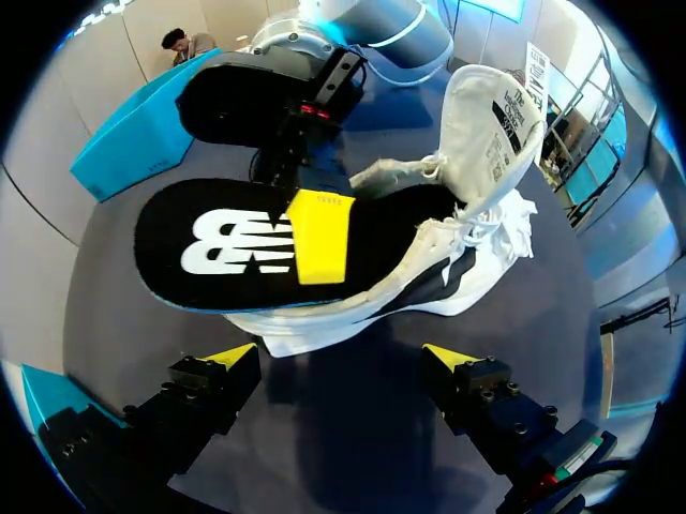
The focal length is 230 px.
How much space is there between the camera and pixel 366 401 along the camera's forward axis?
15.8 centimetres

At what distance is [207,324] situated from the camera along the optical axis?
0.609 ft

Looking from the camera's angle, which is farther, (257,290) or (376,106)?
(376,106)

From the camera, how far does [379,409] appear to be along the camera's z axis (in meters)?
0.15

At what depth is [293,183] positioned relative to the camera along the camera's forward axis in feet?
0.30

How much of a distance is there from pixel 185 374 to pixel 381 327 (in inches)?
6.03

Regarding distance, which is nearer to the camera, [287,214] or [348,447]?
[287,214]

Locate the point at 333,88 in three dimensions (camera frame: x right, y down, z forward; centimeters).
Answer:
(-0.4, -9.3, 9.5)

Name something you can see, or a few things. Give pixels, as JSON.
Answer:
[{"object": "insole", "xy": [224, 242]}, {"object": "tongue", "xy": [494, 108]}]

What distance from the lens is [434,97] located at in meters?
0.35

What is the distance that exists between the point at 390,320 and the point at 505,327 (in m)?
0.12

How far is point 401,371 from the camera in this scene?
0.17 meters

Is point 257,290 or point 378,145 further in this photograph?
point 378,145

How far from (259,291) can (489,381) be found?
9.2cm

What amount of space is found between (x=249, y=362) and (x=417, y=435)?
153mm

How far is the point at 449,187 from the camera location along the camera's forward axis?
0.401ft

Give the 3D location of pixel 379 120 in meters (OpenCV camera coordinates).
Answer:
(0.062, -0.225, 0.306)

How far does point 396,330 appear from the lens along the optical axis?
18.1 centimetres
